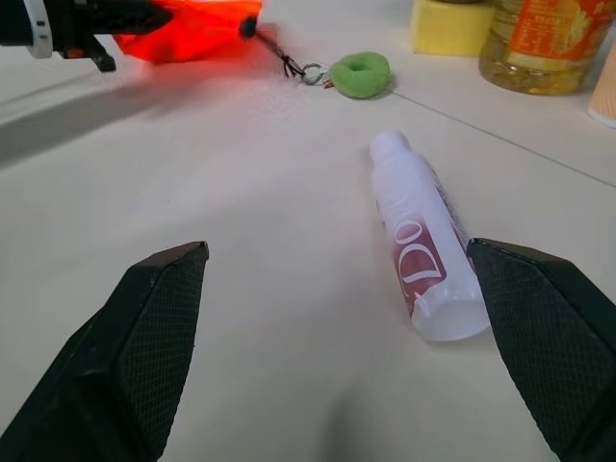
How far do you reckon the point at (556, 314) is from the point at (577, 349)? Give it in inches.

0.3

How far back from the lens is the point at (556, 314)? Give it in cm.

6.7

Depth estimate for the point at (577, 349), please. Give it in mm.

62

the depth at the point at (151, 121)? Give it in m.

0.318

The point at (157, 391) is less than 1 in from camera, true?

nope

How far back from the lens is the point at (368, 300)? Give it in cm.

18.8

